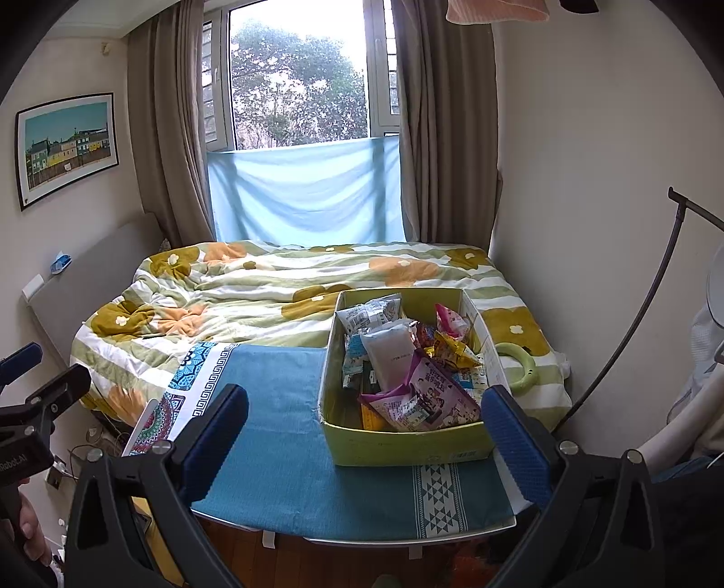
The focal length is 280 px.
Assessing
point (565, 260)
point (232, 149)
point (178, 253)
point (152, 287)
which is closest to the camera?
point (565, 260)

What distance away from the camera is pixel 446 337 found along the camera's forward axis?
15.18 inches

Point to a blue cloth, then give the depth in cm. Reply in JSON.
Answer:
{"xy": [276, 434], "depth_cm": 41.4}

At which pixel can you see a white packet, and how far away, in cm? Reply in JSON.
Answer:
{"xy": [389, 351], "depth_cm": 36.3}

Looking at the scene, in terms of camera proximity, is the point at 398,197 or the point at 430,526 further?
the point at 398,197

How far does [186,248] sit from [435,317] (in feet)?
4.385

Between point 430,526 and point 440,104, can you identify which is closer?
point 430,526

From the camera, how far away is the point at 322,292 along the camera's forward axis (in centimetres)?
107.2

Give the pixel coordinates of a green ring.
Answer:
(516, 367)

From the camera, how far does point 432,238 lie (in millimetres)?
1515

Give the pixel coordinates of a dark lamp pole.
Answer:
[643,305]

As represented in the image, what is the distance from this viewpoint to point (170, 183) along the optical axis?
121.4 cm

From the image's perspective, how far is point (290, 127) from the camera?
4.333ft

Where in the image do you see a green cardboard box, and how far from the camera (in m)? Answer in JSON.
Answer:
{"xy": [407, 446], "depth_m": 0.303}

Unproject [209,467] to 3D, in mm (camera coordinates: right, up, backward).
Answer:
(-54, -56, -76)

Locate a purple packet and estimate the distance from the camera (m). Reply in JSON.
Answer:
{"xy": [435, 398], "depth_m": 0.295}

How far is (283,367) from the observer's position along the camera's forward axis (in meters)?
0.546

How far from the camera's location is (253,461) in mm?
371

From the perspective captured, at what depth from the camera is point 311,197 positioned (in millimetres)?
1541

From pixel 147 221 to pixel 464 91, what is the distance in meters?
1.952

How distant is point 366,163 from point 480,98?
75.9 cm

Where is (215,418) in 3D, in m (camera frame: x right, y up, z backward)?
(-0.055, -0.040, -0.088)

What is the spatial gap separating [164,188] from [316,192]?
37.84 inches
